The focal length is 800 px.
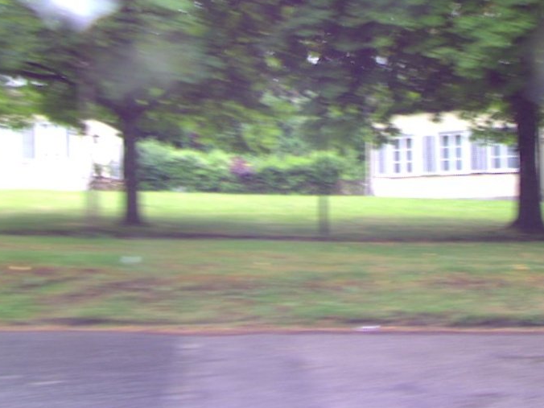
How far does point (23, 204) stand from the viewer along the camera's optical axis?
22405 millimetres

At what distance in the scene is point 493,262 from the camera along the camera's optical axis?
11377mm

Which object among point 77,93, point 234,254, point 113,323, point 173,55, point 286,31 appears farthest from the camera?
point 77,93

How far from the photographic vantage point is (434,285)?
10724mm

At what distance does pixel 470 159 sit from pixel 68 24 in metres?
21.7

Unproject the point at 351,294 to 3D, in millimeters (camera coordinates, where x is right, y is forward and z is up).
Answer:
(1029, 10459, -1140)

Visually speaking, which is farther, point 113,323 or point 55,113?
point 55,113

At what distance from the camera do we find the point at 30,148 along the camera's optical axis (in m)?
37.8

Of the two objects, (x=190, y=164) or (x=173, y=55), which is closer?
(x=173, y=55)

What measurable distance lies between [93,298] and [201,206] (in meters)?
13.4

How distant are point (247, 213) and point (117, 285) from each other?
11.1 meters

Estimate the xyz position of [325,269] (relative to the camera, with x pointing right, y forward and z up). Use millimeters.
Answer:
(722, 10934, -851)

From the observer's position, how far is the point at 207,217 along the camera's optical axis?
20.0 metres

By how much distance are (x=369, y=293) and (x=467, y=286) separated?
1345mm

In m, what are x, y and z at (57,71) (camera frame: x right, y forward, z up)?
(-4.74, 17.46, 2.81)

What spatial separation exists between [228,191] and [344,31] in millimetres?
15870

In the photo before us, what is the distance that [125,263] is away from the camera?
10.8 metres

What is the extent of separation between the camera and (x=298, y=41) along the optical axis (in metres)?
17.6

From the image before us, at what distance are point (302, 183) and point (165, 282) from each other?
25.6 m

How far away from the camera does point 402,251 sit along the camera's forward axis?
12.3 m

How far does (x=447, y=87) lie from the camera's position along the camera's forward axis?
68.9ft

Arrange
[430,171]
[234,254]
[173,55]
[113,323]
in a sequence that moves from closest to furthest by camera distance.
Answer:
[113,323]
[234,254]
[173,55]
[430,171]

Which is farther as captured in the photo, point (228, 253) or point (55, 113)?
point (55, 113)
